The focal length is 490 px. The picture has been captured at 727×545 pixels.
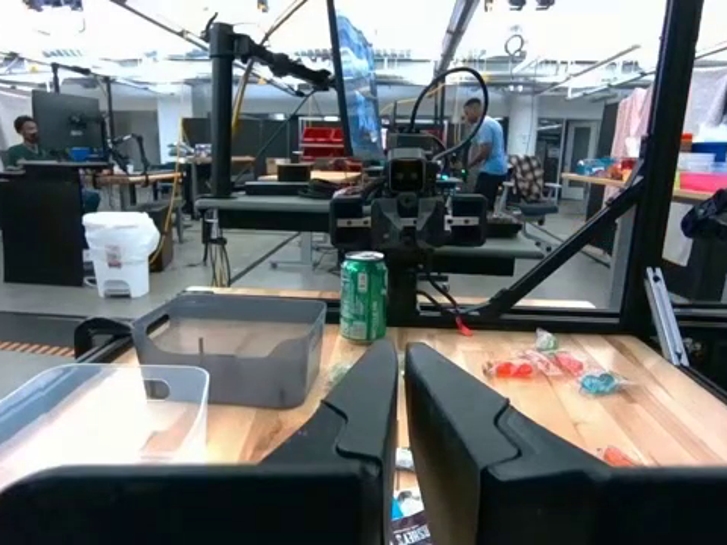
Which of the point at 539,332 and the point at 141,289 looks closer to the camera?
the point at 539,332

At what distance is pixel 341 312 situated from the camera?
693 mm

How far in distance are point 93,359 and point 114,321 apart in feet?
0.266

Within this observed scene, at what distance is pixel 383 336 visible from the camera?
718mm

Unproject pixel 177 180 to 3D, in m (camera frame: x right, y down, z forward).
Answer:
(-1.777, -0.876, 4.671)

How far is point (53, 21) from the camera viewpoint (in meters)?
4.666

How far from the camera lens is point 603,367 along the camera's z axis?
629 millimetres

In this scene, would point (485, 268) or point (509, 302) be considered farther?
point (485, 268)

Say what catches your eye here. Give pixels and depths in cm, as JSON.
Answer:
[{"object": "green can", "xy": [364, 297], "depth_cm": 66.7}]

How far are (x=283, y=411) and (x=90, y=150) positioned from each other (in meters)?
4.607

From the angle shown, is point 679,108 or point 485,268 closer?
point 679,108

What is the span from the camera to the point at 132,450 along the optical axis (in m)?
0.428

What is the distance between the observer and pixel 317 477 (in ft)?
0.114

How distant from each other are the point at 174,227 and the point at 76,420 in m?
4.670

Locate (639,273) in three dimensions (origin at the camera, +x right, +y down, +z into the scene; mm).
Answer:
(405, 1, 720)

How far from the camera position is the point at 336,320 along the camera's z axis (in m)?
0.763

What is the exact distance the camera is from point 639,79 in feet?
14.271

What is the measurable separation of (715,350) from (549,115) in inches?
167.16
